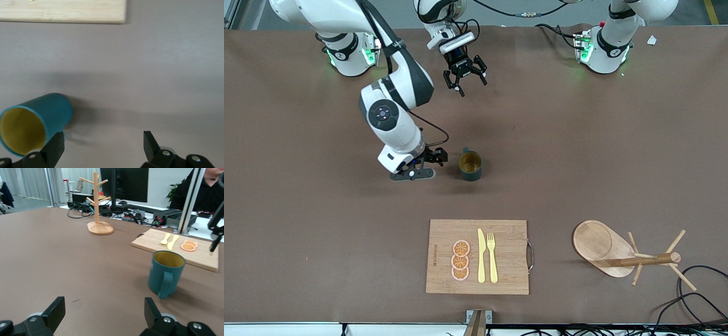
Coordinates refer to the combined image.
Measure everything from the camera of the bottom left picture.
Question: Calculate the gripper-frame translation, excluding approach, that aligns the gripper with the cup at [166, 273].
Answer: 5.3 inches right, 0.1 inches up

Question: Checking: how far is the cup at [166, 273] from my camera right now?
Answer: 12.3 inches

